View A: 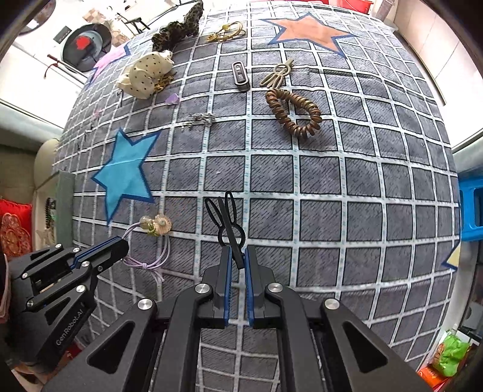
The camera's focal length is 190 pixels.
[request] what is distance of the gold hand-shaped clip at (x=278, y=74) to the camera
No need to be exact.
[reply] 17 centimetres.
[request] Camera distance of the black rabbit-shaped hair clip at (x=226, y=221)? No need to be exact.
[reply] 13 centimetres.
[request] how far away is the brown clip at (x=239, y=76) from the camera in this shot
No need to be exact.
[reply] 18 centimetres.
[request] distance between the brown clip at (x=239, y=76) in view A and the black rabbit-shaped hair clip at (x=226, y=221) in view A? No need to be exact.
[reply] 17 centimetres.
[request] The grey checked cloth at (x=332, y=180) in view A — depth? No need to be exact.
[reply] 15 centimetres.
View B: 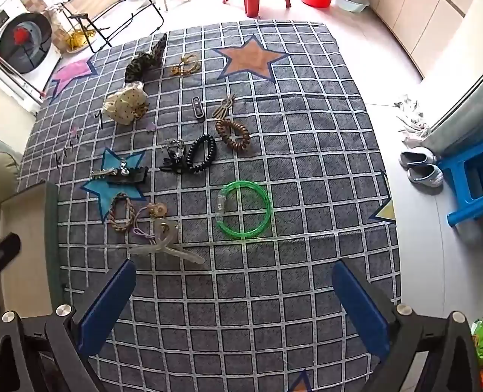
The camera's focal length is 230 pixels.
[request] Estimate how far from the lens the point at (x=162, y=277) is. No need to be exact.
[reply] 30 centimetres.
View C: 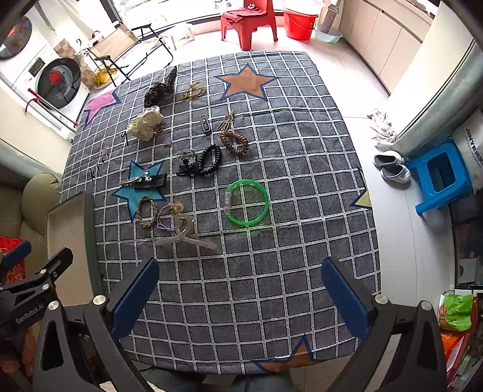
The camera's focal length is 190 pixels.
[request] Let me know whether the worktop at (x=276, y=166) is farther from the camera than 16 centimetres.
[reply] Yes.
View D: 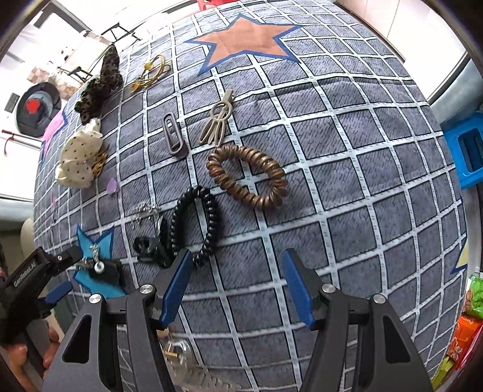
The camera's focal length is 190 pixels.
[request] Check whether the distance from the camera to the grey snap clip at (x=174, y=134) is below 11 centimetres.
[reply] No.
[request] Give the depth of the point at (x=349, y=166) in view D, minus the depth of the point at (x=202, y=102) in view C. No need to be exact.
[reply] -28 centimetres.
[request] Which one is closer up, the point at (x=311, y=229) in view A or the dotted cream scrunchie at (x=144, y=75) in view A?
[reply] The point at (x=311, y=229) in view A.
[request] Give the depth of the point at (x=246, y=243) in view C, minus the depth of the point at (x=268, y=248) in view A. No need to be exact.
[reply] 15 centimetres.
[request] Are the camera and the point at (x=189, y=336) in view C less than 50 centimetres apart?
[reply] Yes.
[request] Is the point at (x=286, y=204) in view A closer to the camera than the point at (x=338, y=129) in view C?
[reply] Yes.
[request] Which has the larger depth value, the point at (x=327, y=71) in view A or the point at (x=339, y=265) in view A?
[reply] The point at (x=327, y=71) in view A.
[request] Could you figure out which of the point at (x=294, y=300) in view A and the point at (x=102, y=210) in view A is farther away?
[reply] The point at (x=102, y=210) in view A.
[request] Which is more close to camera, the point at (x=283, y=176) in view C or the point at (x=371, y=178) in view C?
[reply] The point at (x=283, y=176) in view C.
